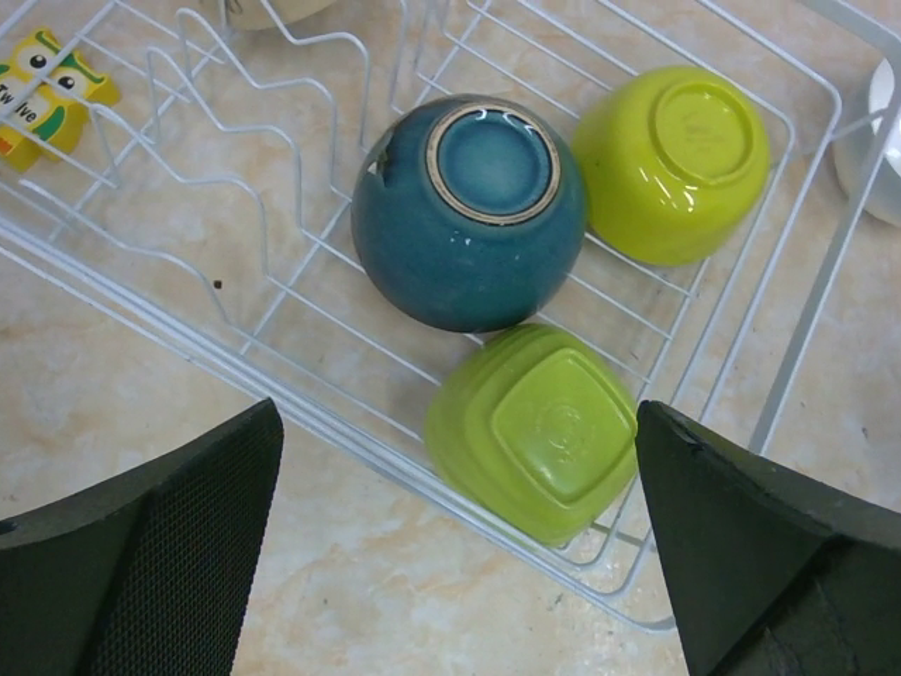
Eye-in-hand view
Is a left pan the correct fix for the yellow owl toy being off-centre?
yes
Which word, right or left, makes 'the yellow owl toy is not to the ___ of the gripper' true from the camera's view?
right
